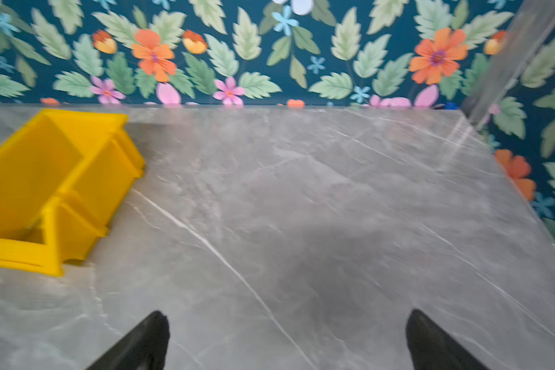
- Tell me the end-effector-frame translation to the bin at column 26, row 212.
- It's 30.6 cm to the left, 7.1 cm down and 18.7 cm forward.
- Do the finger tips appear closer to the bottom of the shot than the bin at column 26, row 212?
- Yes.
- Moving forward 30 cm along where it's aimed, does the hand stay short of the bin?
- No
